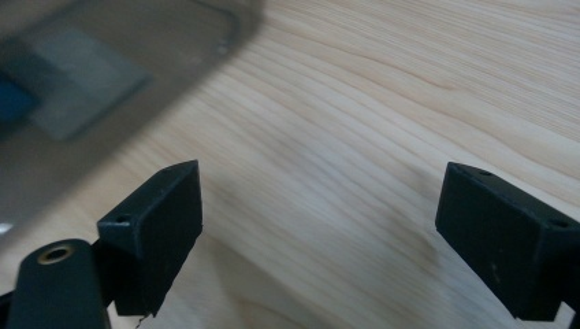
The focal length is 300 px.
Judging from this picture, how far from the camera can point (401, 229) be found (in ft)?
0.356

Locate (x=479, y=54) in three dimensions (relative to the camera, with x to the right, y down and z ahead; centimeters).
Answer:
(9.7, -5.6, 15.1)

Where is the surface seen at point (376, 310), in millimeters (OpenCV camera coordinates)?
(28, 47, 96)

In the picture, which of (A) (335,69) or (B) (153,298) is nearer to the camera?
(B) (153,298)

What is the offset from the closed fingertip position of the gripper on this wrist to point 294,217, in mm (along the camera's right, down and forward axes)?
(-7, 13, 0)

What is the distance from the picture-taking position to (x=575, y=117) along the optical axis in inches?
5.10

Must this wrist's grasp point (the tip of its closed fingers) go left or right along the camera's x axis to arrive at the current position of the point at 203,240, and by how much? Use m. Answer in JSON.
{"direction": "left", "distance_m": 0.041}

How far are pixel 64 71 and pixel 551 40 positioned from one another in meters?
0.257

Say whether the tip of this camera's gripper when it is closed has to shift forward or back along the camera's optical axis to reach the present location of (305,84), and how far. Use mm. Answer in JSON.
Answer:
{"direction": "forward", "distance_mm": 33}

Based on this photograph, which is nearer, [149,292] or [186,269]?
[149,292]

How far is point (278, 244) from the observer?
0.352 ft

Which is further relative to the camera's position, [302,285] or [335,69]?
[335,69]

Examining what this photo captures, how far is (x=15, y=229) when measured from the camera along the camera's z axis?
114mm

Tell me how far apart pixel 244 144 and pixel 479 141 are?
0.100 meters

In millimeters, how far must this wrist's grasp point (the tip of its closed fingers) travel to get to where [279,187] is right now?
15

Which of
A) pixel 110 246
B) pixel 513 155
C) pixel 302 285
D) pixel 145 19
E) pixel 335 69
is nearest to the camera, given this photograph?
pixel 110 246

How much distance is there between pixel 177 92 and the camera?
0.147 m

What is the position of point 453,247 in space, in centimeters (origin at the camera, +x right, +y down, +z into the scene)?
(5.4, 2.7, 9.7)

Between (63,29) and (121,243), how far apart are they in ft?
0.587

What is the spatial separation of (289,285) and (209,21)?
15.2 cm

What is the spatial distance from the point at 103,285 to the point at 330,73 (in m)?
0.127

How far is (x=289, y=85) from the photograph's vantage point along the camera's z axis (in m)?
0.146

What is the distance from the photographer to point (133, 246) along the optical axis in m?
0.062

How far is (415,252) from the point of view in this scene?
10.4 centimetres

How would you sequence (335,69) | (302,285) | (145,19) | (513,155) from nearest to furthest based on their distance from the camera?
(302,285) < (513,155) < (335,69) < (145,19)

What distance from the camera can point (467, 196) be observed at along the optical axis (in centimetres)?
7.9

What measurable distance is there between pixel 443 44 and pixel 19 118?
0.708ft
